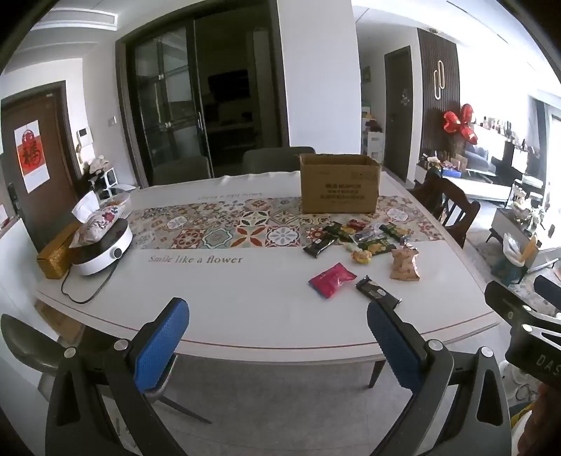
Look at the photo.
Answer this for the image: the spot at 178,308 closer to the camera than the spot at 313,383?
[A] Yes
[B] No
[A] Yes
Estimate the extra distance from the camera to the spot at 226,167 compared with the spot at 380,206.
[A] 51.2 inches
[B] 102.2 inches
[A] 51.2 inches
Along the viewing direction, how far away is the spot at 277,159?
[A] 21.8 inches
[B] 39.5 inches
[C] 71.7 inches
[B] 39.5 inches
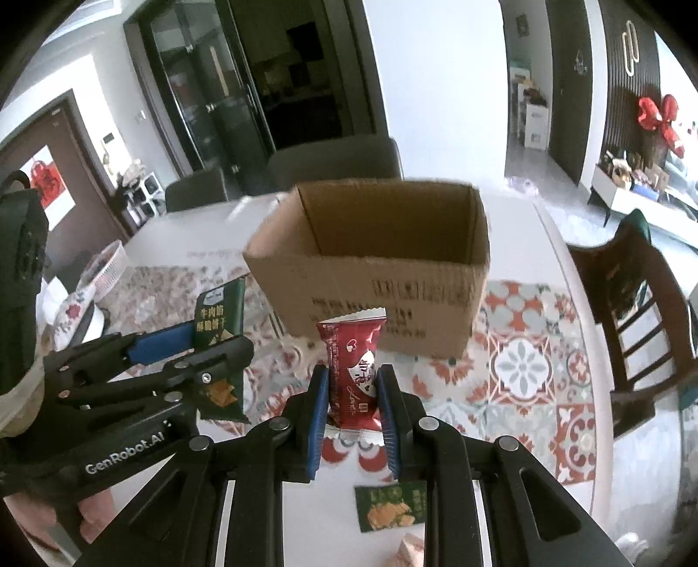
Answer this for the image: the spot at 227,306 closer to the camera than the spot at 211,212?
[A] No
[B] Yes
[B] Yes
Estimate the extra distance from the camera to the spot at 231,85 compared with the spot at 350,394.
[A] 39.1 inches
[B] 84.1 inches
[A] 39.1 inches
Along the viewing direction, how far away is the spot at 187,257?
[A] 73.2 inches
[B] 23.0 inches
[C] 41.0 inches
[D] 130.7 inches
[B] 23.0 inches
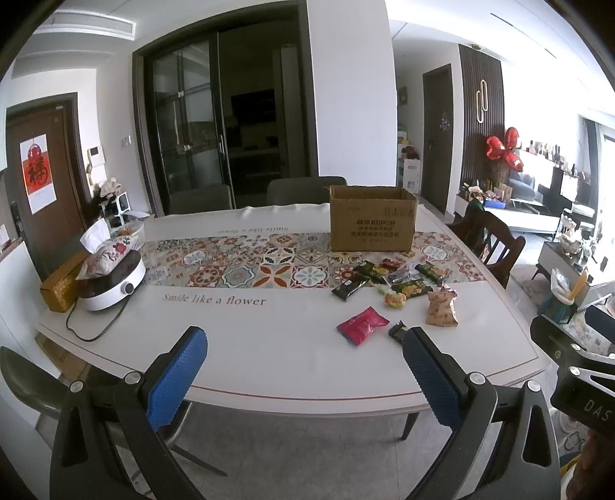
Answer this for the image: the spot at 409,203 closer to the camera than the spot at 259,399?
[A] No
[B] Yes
[A] No
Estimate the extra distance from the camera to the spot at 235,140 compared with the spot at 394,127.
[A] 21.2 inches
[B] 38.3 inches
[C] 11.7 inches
[C] 11.7 inches
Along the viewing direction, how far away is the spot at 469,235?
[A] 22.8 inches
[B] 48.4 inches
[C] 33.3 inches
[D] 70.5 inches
[C] 33.3 inches
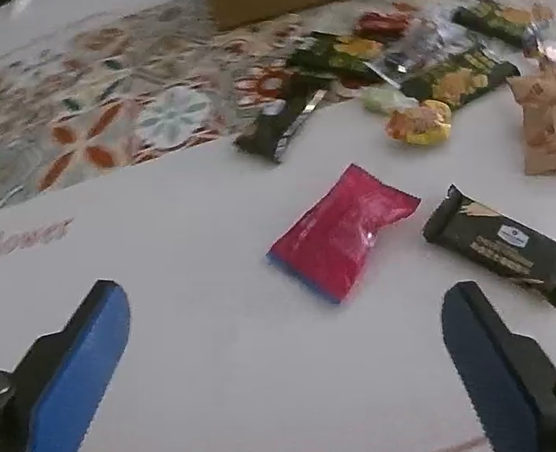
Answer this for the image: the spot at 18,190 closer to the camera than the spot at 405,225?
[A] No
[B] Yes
[A] No
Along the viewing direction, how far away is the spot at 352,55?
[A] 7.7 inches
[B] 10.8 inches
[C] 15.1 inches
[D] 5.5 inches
[C] 15.1 inches
